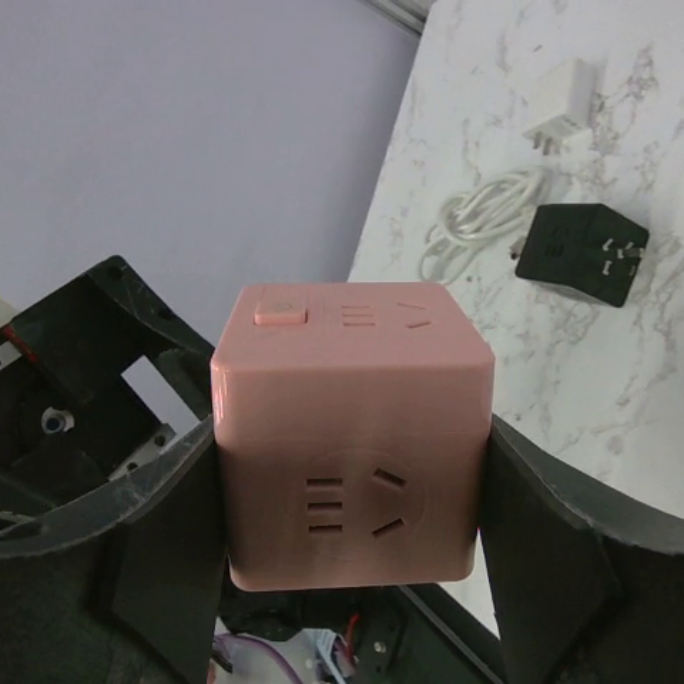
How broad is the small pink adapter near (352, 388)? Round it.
Roughly 6 centimeters
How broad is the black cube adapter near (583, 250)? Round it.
Roughly 8 centimeters
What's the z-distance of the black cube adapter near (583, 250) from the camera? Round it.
Roughly 37 centimeters
